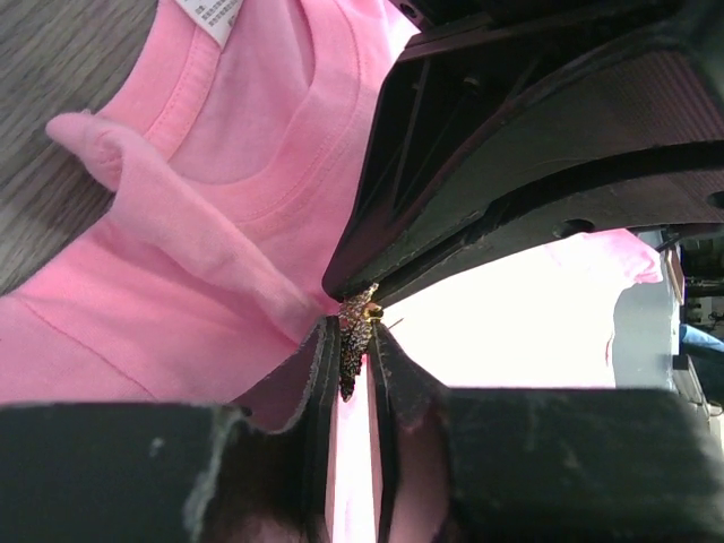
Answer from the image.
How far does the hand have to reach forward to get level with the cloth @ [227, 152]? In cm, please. 6.3 centimeters
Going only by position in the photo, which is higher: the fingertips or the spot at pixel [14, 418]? the fingertips
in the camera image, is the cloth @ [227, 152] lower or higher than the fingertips higher
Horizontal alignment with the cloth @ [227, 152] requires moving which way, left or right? left
